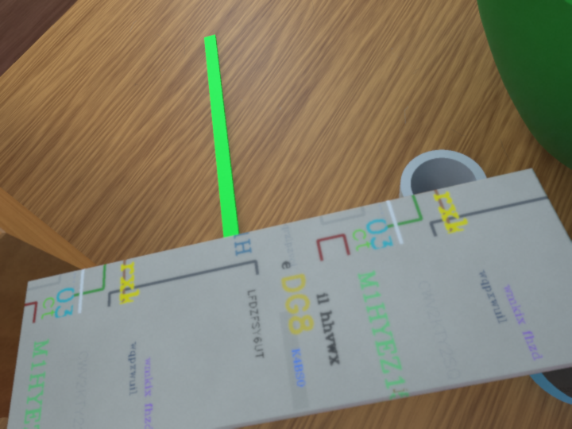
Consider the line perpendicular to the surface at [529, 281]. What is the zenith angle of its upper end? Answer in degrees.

~0 deg

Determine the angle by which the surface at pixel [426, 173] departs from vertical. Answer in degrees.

~2 deg

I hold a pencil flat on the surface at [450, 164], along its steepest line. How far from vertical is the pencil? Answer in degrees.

~1 deg

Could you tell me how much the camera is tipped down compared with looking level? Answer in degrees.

~62 deg

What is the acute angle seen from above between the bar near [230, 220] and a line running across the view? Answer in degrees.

~81 deg

